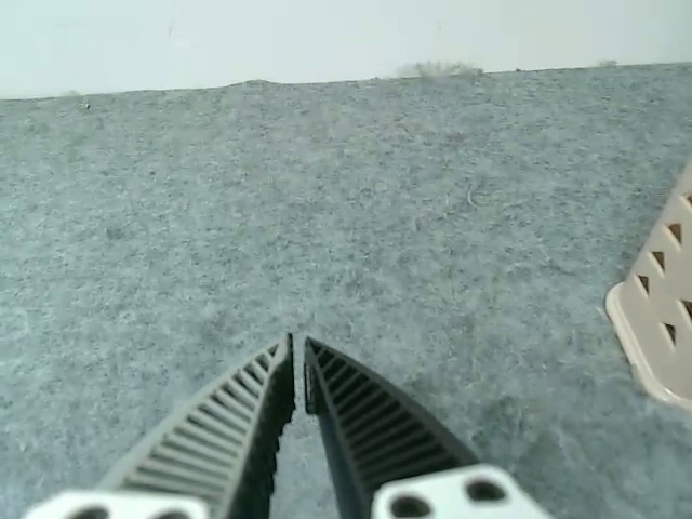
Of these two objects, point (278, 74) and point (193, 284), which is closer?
point (193, 284)

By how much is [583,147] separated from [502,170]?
52mm

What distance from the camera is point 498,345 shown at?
214mm

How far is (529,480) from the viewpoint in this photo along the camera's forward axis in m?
0.18

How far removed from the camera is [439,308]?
0.23m

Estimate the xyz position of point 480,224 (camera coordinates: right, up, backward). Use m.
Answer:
(0.072, 0.020, -0.258)

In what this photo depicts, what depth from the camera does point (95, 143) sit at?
1.098 feet

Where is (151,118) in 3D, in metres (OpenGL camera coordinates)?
(-0.137, 0.102, -0.348)

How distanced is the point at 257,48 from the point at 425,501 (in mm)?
396

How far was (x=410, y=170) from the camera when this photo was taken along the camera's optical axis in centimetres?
29.0

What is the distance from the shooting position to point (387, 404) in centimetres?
9.7

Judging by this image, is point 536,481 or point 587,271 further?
point 587,271

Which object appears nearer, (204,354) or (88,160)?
(204,354)

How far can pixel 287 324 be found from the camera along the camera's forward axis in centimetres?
22.9

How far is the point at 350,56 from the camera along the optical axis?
38.6 cm

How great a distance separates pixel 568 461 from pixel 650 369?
53 mm

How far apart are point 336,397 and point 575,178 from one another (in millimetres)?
227

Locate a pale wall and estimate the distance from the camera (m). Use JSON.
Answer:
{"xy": [325, 37], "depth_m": 0.391}
